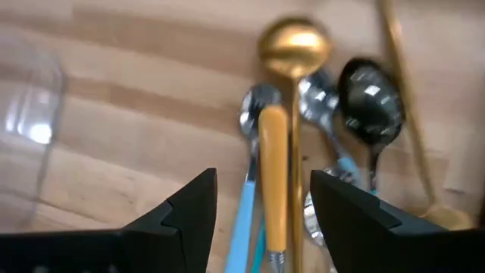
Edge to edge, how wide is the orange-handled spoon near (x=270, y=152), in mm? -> 18 millimeters
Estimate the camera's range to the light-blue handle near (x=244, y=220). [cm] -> 17.5 centimeters
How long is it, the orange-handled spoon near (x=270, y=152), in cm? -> 10.2 centimeters
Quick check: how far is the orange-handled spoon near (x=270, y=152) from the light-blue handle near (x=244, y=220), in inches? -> 2.1 inches
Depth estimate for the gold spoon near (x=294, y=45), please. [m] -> 0.169 meters
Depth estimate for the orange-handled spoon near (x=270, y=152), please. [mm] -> 166 millimeters
